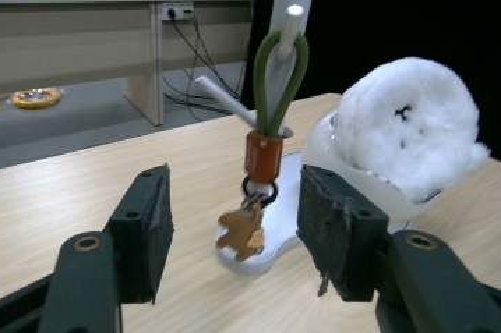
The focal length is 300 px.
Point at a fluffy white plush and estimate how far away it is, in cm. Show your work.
Position in the image: (406, 117)
Opposite edges: (371, 73), (447, 186)
Size in pixels = √((447 − 371)² + (186 − 73)²) = 136 px
Real size ≈ 12.7 cm
Depth = focal length × real size ÷ size in pixels = 300 × 12.7 ÷ 136 = 28.0 cm
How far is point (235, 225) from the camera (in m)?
0.24
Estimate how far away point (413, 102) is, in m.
0.28
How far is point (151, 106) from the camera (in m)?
1.80
